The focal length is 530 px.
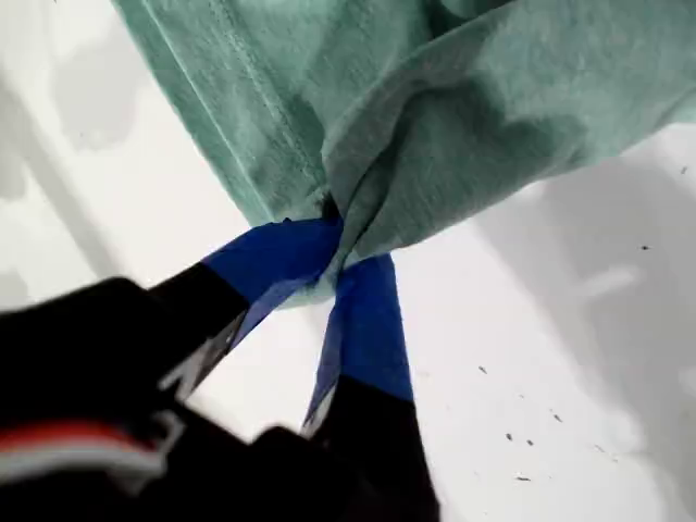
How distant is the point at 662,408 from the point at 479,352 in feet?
0.206

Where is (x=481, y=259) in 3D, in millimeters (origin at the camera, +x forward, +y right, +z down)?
(192, 49, -1)

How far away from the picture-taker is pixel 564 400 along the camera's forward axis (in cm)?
20.3

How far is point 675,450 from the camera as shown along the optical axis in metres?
0.189

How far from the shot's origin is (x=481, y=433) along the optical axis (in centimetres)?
23.3

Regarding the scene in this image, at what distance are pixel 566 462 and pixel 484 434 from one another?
0.033 m

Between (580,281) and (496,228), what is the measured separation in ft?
0.103

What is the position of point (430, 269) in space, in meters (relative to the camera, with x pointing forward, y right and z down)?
(0.206, 0.034, 0.003)

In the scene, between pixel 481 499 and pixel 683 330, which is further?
pixel 481 499

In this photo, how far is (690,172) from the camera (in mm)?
148

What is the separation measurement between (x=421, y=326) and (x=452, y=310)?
18 mm

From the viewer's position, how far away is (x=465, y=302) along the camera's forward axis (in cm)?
20.2

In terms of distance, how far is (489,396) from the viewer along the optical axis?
0.715ft

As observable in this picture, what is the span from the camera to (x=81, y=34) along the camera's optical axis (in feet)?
0.854

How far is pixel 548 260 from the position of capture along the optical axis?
7.03 inches

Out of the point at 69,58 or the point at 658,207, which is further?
the point at 69,58

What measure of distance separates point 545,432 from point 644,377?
0.166 ft

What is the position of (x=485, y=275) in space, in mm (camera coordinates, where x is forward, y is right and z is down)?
(193, 51, 5)

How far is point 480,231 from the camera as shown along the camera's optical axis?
0.187 metres

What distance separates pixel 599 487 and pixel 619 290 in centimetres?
9.5
